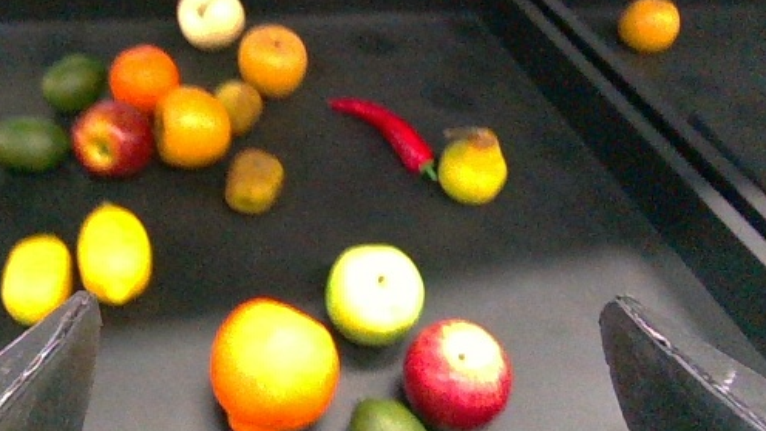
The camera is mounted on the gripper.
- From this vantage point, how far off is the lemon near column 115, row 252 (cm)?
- 52.2 centimetres
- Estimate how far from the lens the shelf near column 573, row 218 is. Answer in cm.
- 69.1 centimetres
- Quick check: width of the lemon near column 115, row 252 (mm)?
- 64 millimetres
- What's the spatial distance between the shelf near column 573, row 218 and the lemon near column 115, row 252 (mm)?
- 497 millimetres
